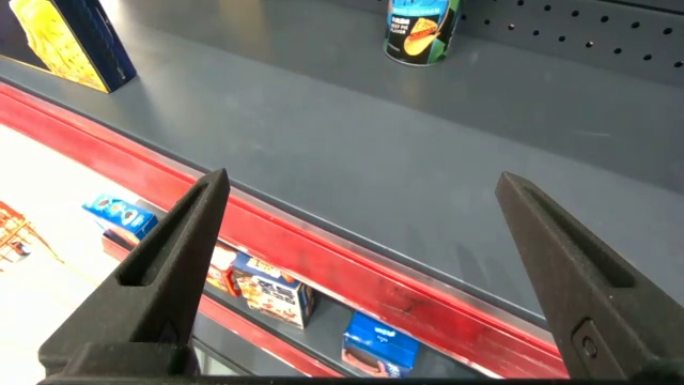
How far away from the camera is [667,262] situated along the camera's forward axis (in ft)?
0.540

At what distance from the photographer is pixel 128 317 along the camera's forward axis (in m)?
0.067

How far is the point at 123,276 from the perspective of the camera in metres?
0.077

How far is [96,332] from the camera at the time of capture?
2.53 inches

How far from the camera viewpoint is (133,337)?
0.064 meters

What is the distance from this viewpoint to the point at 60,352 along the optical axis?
0.200 ft

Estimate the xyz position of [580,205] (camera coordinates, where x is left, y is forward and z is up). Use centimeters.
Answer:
(-13.2, 18.9, -0.8)

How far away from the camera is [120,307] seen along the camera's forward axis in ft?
0.226

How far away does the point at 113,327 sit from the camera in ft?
0.213

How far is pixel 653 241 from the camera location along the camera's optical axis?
17.2cm
